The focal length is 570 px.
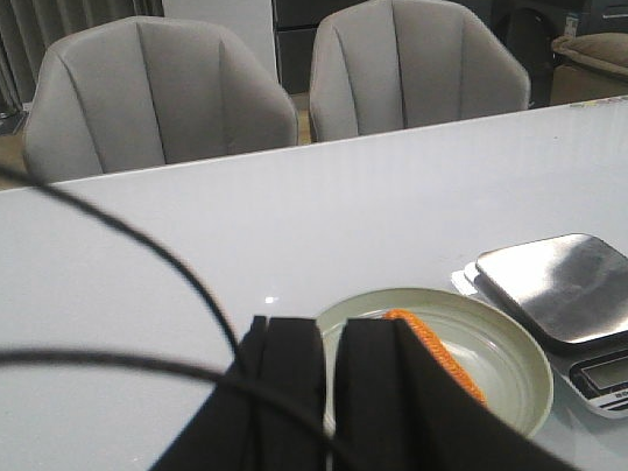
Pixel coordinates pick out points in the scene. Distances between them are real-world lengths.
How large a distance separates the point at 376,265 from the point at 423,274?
53 mm

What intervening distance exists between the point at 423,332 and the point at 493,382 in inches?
2.66

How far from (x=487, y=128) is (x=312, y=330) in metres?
0.932

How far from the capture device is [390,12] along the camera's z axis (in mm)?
1242

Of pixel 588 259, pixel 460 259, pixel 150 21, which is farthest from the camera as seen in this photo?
pixel 150 21

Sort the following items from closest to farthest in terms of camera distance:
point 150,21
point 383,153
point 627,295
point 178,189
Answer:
point 627,295, point 178,189, point 383,153, point 150,21

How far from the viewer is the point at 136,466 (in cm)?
41.8

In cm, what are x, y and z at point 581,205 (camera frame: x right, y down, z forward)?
(33.5, -3.7, 70.8)

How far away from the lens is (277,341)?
0.103 m

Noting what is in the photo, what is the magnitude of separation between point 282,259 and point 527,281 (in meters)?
0.265

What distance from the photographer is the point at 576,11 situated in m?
1.899

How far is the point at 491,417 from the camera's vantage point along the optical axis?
0.253ft

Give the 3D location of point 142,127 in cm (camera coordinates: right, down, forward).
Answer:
(-33.6, -21.2, 113.2)

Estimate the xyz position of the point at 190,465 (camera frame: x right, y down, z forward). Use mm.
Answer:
(-15, 28, 71)

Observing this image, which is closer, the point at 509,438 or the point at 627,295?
the point at 509,438

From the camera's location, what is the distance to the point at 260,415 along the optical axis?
0.274ft

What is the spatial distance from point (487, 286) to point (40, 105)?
0.846 m

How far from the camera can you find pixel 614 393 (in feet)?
1.347

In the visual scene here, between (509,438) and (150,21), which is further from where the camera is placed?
(150,21)

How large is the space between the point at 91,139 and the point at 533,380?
91.1 centimetres

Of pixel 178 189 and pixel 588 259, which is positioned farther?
pixel 178 189

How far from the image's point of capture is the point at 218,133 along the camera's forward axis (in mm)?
1156

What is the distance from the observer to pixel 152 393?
480 mm
